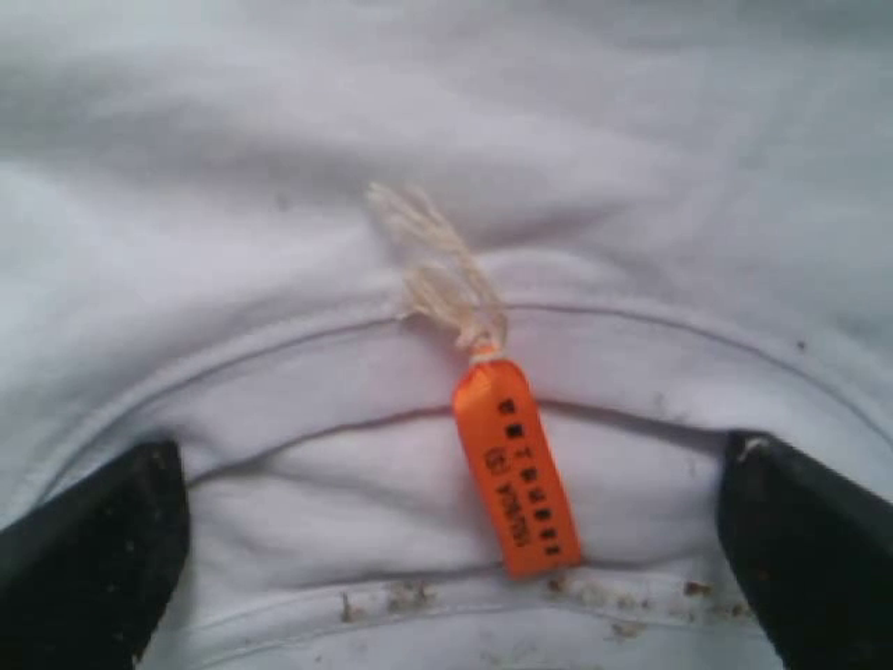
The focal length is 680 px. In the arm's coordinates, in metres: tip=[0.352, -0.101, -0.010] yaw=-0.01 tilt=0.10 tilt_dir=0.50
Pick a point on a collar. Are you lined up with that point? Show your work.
Collar: at (348, 377)
Going straight down, the gripper lands at: (450, 469)
Error right in the image ≈ -0.018 m
Error up in the image ≈ 0.019 m
Image right, in the arm's axes = (cos(yaw), sin(yaw)) = (cos(-0.01), sin(-0.01)) = (1.000, -0.010)
Image up, in the arm's axes = (-sin(yaw), cos(yaw)) = (0.010, 1.000)
Move = error right × image right + error up × image up = -0.018 × (1.000, -0.010) + 0.019 × (0.010, 1.000) = (-0.018, 0.019) m
New position = tip + move = (0.352, -0.101) + (-0.018, 0.019) = (0.334, -0.082) m
Distance to move = √((-0.018)² + 0.019²) = 0.026 m
Lined up (within 0.02 m)? 0.026 ≥ 0.02, so no
